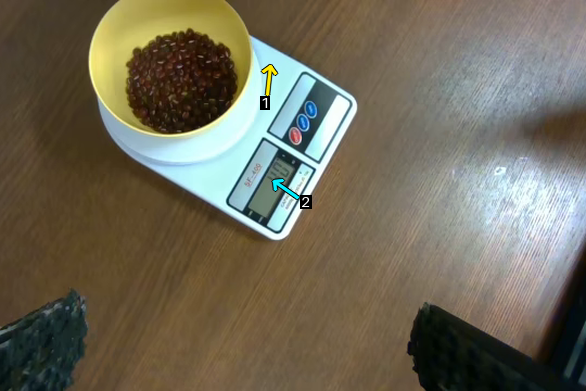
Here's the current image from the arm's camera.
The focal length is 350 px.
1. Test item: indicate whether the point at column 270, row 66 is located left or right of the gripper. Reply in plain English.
Pretty sure it's right.
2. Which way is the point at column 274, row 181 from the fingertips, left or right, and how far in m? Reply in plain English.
Probably 0.017 m right.
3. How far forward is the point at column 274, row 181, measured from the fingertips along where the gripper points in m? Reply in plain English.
0.216 m ahead.
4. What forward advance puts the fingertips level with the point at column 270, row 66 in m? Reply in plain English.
Around 0.271 m to go.
